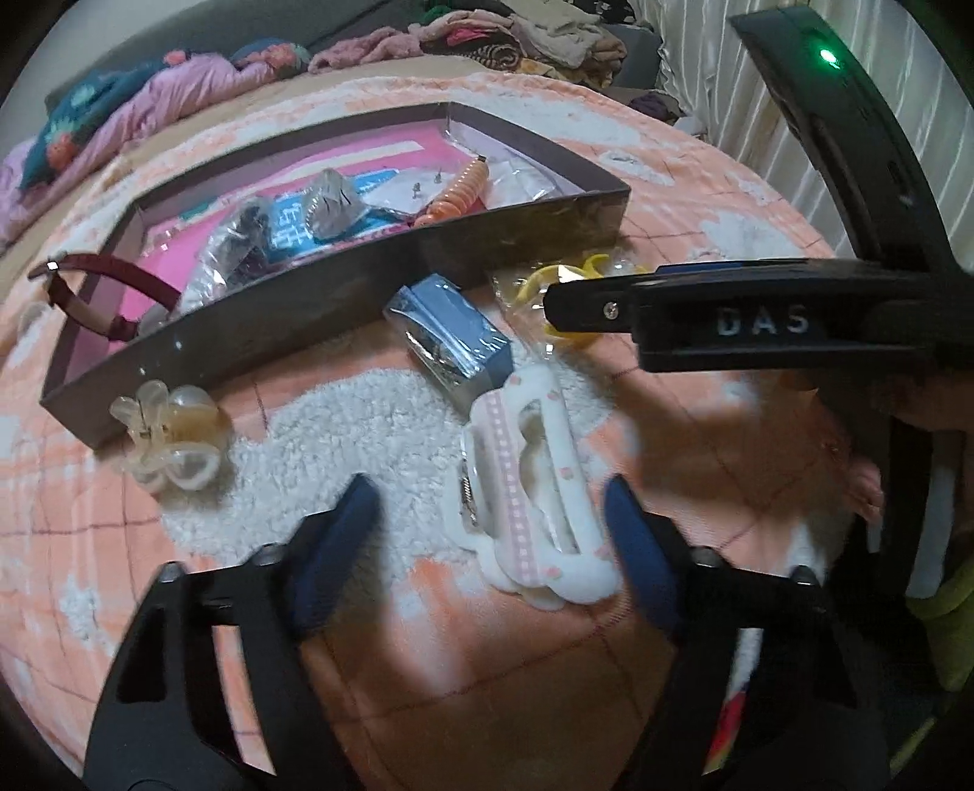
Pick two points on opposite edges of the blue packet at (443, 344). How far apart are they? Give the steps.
True size: about 2.6 cm
Opposite edges: (423, 364), (478, 310)
Apparent size = sqrt((478 - 423)^2 + (364 - 310)^2) = 77 px
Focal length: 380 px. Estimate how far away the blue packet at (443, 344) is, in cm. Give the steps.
Depth = focal length * true size / apparent size = 380 * 2.6 / 77 = 12.8 cm
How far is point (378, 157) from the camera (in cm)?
25.7
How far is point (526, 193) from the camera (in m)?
0.183
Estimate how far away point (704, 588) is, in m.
0.061
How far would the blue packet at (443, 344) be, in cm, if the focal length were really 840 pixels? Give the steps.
Depth = focal length * true size / apparent size = 840 * 2.6 / 77 = 28.4 cm
